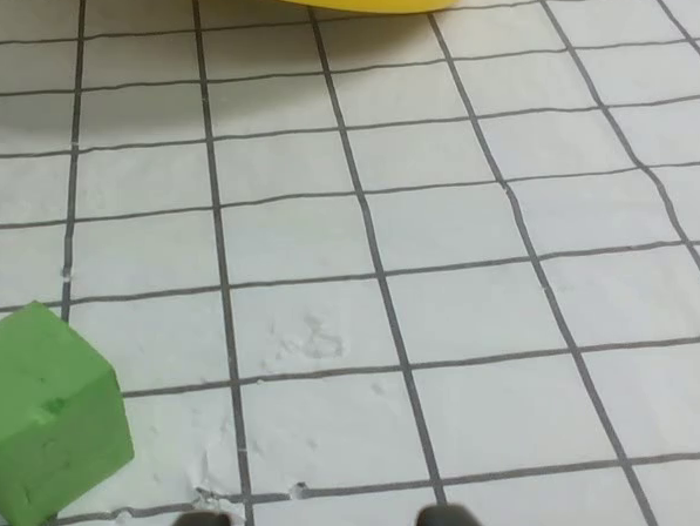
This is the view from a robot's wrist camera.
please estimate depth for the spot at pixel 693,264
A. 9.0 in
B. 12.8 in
B. 12.8 in

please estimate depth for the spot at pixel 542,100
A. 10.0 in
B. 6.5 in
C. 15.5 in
C. 15.5 in

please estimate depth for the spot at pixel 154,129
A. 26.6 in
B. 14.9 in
B. 14.9 in

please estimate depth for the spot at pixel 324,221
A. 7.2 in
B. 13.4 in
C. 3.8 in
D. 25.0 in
B. 13.4 in

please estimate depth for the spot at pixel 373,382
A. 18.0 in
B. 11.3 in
B. 11.3 in

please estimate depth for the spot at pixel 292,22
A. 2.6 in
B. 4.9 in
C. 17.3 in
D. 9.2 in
C. 17.3 in

